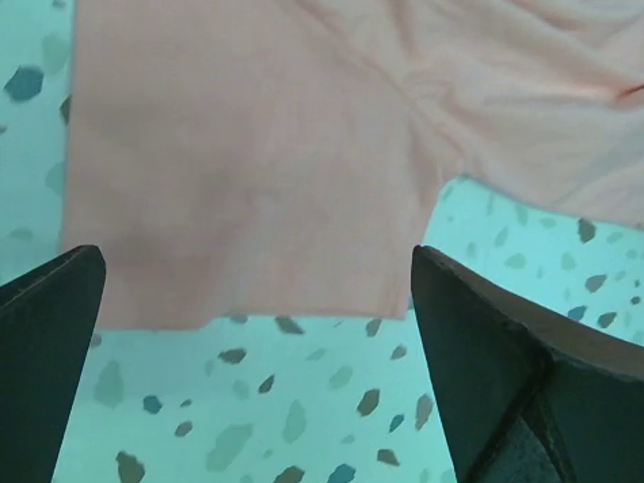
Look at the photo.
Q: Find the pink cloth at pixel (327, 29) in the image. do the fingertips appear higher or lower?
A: lower
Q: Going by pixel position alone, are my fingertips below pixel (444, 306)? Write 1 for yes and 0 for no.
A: 0
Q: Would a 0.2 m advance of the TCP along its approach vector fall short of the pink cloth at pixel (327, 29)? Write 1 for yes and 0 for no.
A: 0
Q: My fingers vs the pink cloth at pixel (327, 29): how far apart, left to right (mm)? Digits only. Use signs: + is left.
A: -30
